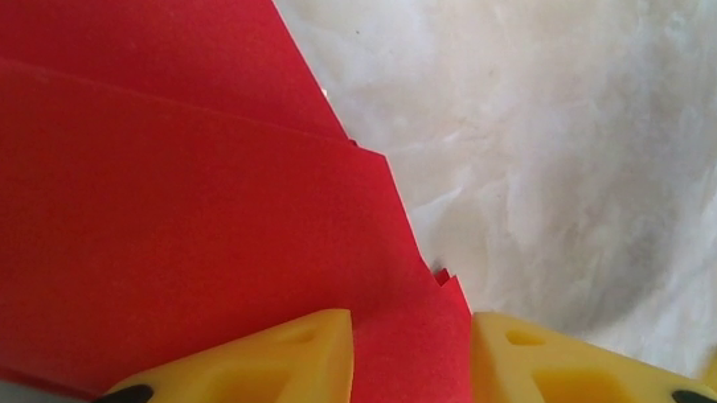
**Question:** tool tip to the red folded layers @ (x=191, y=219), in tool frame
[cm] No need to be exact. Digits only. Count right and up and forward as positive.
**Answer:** -3, +3, -1

